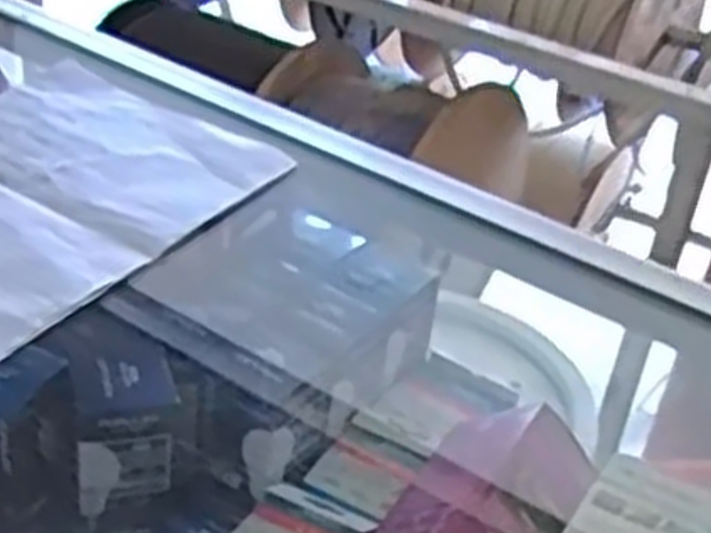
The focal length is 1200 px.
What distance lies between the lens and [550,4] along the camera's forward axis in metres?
1.503

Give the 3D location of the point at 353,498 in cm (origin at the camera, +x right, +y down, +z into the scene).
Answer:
(-0.1, 12.4, 64.1)

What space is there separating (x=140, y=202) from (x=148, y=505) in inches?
6.40

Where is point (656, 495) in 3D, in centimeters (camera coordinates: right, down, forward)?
(13.9, 10.7, 57.3)

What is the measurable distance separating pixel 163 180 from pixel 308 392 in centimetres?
13.9

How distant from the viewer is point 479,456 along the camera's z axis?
61.9cm

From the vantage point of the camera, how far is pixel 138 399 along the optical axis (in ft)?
1.939

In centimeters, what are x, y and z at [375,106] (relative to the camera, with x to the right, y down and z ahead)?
(2.2, -19.3, 148.3)

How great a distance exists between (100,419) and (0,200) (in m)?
0.131

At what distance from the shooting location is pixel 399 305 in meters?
0.690

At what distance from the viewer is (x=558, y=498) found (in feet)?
1.919

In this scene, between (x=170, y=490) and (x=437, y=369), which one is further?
(x=437, y=369)

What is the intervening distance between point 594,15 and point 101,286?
105.8 centimetres

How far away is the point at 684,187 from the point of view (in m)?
1.377

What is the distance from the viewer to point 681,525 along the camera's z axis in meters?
0.559

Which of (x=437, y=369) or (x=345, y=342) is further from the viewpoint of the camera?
(x=437, y=369)

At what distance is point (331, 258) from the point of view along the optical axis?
0.729 m

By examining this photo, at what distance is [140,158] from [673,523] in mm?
335

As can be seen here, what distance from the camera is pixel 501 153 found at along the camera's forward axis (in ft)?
4.845

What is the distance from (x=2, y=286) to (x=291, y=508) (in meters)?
0.191
